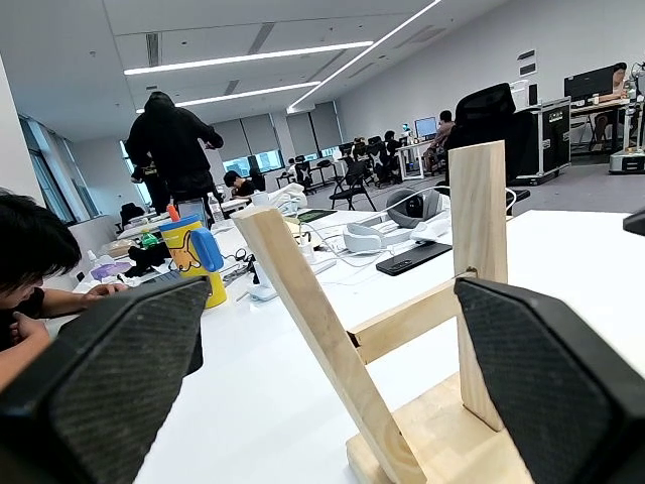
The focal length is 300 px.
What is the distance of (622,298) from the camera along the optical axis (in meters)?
0.37

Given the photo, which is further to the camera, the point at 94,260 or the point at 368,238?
the point at 94,260

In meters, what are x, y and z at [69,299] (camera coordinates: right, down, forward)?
(-0.795, 0.107, 0.934)

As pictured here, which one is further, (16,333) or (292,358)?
(16,333)

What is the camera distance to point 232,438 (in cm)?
32.7

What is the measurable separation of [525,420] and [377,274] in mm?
582

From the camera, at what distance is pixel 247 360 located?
0.46 m

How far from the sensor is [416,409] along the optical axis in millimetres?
272

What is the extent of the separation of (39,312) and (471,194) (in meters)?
1.23

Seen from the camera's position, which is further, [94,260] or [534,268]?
[94,260]

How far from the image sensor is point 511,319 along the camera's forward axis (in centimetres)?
6.7

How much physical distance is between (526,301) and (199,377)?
47.6 centimetres

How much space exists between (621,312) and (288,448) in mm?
401

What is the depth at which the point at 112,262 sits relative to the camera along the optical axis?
1199 millimetres

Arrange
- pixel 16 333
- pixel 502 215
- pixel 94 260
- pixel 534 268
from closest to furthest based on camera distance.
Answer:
1. pixel 502 215
2. pixel 534 268
3. pixel 16 333
4. pixel 94 260

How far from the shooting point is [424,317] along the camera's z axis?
219 mm

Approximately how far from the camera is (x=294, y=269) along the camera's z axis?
16.2 centimetres

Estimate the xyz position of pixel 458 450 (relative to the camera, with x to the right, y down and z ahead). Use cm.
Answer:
(9.7, 14.0, 23.1)

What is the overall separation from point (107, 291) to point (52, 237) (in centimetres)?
22.5

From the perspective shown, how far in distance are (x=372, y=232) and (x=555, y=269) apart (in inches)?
15.25

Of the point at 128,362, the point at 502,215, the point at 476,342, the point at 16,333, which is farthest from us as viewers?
the point at 16,333

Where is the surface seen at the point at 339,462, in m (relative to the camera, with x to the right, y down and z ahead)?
(0.009, 0.174, 0.269)

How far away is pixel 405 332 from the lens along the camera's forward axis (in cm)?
21.3
